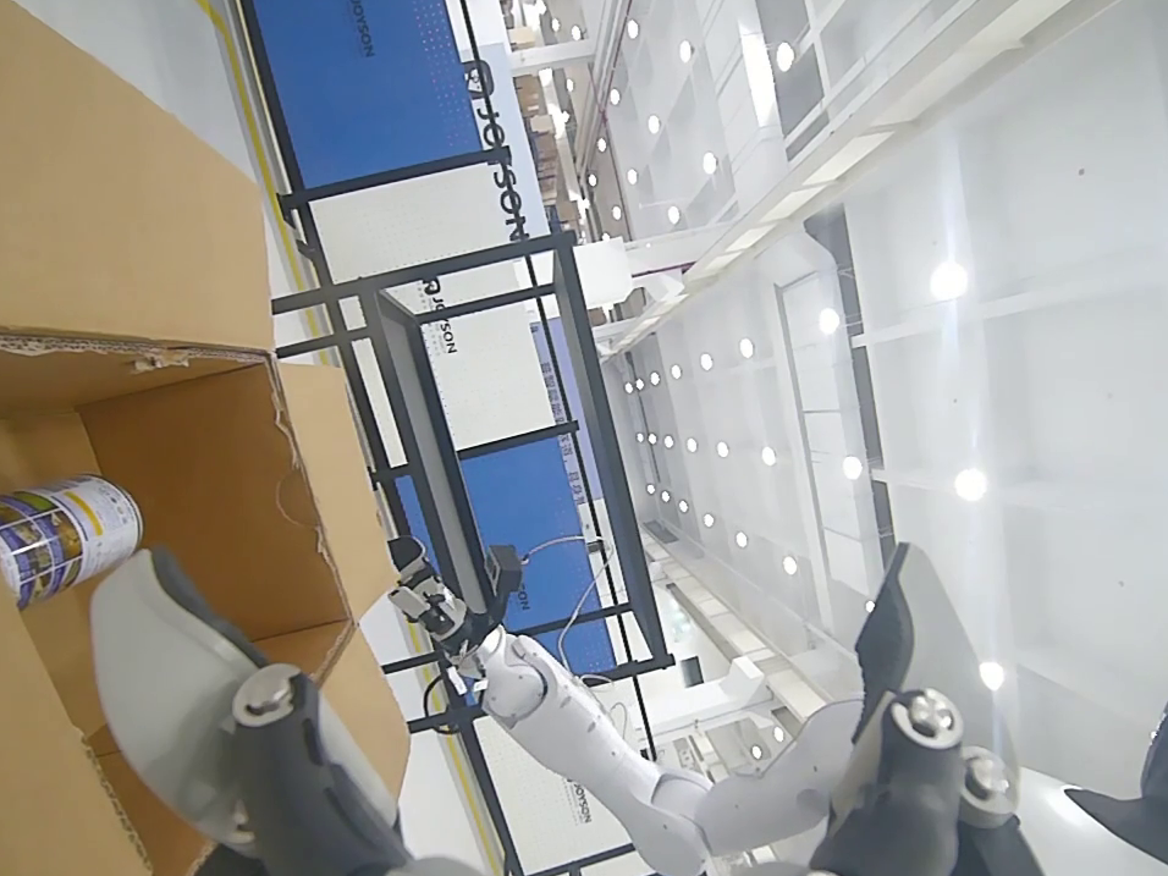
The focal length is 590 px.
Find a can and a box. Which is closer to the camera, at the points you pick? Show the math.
Can: pixel (61, 535), depth ≈ 31.2 cm
Box: pixel (83, 253), depth ≈ 23.6 cm
Comparison: 23.6 < 31.2
Closer: box
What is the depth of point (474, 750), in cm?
324.2
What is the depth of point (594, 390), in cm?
104.9
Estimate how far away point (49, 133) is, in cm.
21.0
